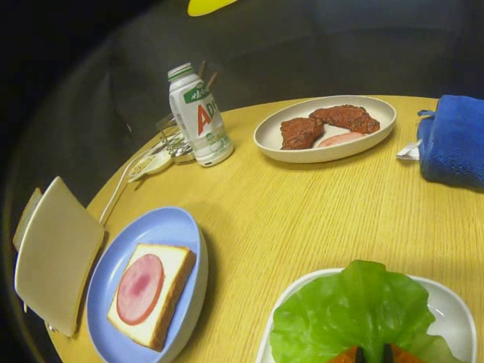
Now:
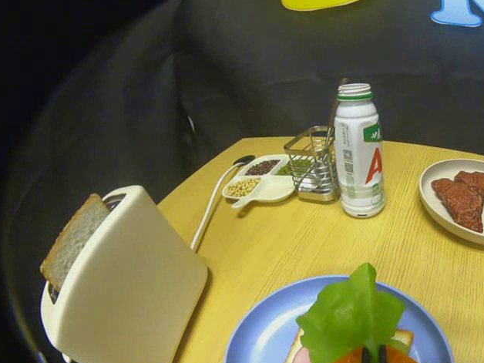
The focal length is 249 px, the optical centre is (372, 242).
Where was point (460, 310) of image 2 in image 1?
[252, 229]
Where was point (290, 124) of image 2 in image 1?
hidden
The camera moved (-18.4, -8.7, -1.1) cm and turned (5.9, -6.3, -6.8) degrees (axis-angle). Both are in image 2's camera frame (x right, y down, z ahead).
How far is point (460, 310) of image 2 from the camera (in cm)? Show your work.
In image 1: (252, 229)
Lens distortion: too large to triangulate
Depth ≈ 24.4 cm
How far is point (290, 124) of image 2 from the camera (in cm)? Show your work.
In image 1: hidden, so can't triangulate
Depth ≈ 60.2 cm
